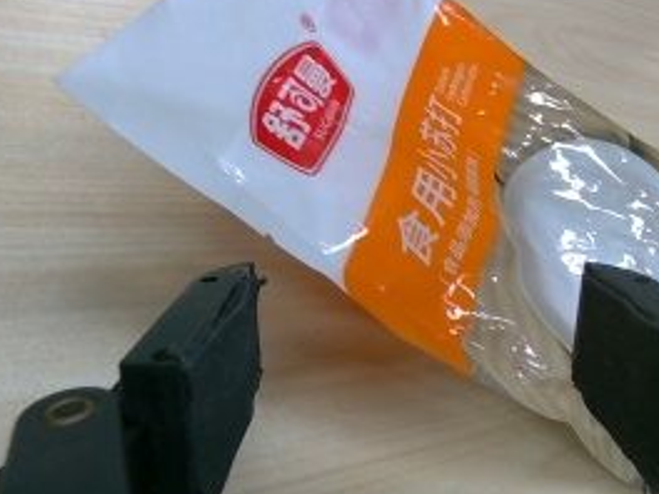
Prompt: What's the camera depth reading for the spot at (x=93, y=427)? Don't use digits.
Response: six centimetres

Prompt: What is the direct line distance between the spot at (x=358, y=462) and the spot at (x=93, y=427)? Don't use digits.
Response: eight centimetres

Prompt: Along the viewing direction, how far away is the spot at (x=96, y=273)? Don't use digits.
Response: thirteen centimetres

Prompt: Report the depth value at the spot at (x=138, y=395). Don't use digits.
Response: seven centimetres

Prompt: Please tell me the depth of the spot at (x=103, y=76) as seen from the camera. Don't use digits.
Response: eleven centimetres

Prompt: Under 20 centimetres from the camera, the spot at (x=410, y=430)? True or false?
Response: true

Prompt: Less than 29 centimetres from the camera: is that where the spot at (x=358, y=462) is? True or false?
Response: true

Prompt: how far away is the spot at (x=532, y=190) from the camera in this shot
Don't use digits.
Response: fifteen centimetres

